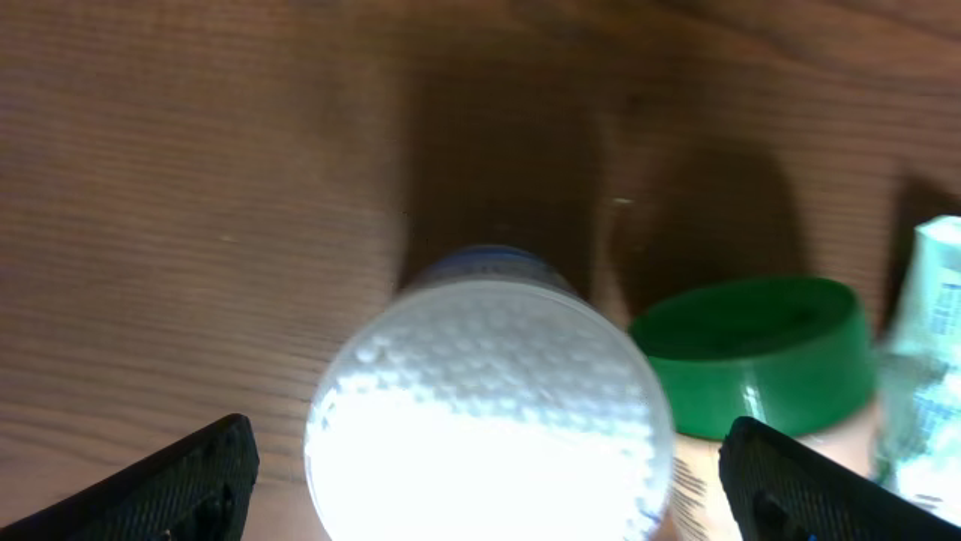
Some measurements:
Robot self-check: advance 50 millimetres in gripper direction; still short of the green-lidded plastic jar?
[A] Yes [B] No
[B] No
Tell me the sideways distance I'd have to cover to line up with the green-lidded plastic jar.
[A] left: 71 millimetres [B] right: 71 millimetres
[B] right: 71 millimetres
